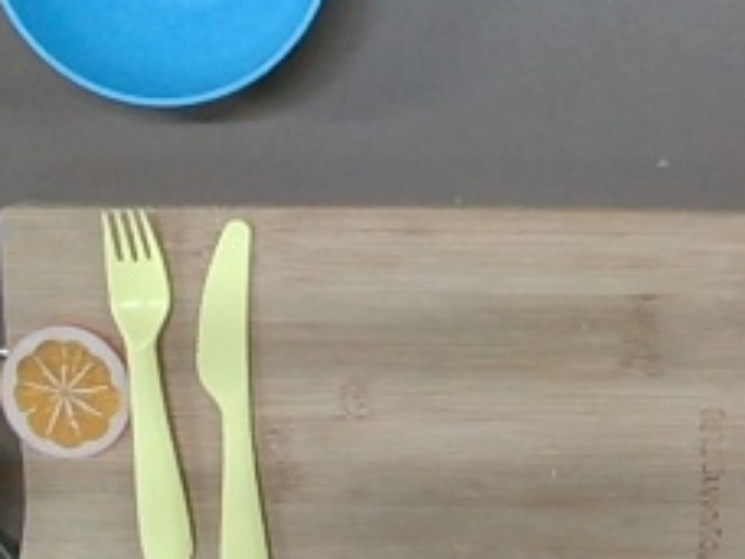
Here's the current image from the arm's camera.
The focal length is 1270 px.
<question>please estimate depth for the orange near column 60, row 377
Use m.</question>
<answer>~0.539m</answer>
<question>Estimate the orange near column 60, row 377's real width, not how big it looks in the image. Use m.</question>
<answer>~0.054m</answer>
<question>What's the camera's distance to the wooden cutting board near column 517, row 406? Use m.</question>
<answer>~0.544m</answer>
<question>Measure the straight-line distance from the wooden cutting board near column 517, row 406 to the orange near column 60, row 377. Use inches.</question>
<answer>~7.7in</answer>
